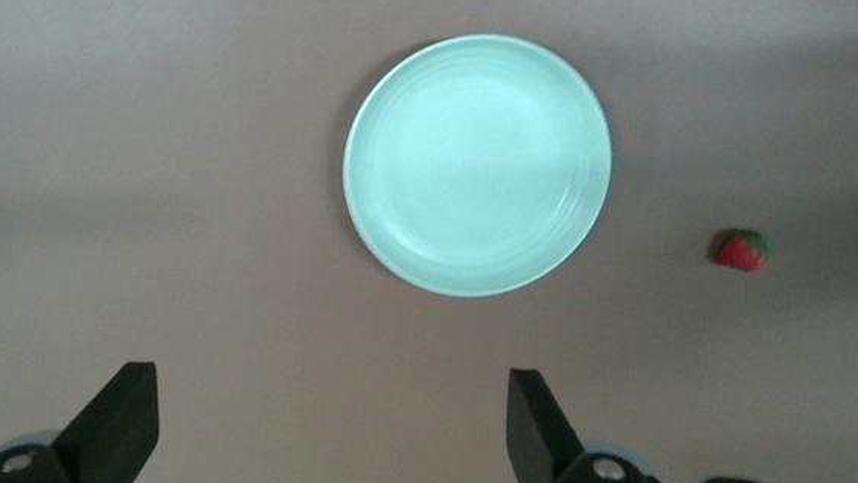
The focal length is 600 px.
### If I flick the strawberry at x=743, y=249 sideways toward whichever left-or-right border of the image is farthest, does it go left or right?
left

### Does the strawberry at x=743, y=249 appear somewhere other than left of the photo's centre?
yes

